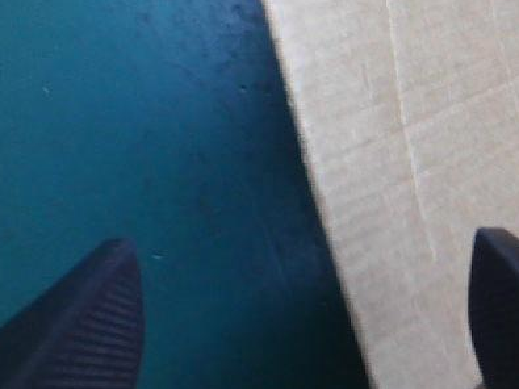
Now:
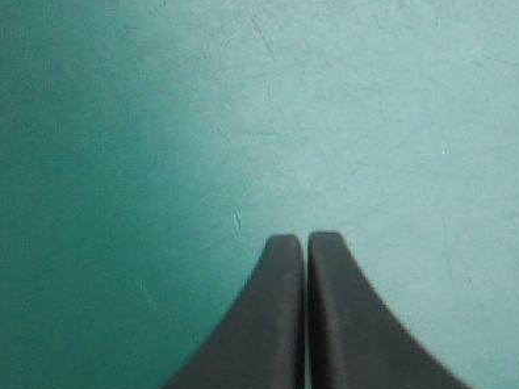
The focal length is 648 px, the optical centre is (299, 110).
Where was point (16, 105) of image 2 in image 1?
out of view
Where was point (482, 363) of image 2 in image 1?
out of view
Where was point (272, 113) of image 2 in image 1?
out of view
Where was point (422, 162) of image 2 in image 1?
out of view
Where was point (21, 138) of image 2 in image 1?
out of view
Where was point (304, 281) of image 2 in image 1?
on the gripper
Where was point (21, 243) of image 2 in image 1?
out of view
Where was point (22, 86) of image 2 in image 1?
out of view
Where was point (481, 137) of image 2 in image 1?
out of view
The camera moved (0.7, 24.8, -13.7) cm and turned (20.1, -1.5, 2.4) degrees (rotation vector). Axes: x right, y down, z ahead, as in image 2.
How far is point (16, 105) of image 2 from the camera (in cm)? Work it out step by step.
Same point in image 1: out of view, so can't triangulate
Depth by eye ≈ 33.9 cm
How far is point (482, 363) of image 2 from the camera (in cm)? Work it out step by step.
Same point in image 1: out of view, so can't triangulate
Depth by eye ≈ 30.3 cm
